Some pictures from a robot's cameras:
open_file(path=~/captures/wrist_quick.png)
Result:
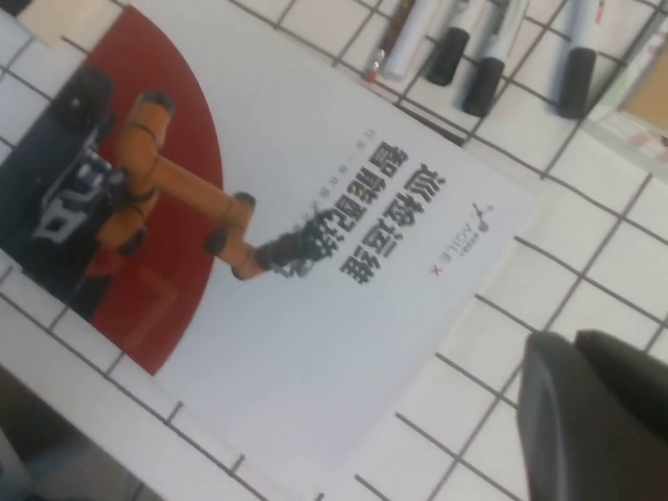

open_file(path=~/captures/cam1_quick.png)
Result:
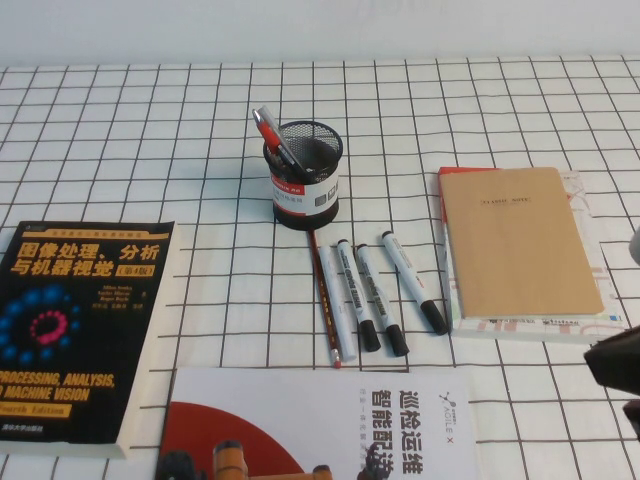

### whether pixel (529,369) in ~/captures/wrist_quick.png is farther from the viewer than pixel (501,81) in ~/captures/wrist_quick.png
Nope

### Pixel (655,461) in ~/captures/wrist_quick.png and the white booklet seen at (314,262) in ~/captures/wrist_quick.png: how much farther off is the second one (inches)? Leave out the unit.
11.6

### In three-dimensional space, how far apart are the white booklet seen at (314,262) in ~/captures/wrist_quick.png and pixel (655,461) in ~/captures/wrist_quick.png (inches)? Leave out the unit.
11.8

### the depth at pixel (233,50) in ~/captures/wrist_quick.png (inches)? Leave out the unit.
15.8

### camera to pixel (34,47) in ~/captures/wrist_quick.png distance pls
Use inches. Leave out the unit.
16.9

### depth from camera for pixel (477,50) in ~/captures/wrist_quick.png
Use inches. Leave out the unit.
15.0

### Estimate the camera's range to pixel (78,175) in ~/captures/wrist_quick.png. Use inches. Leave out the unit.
15.8

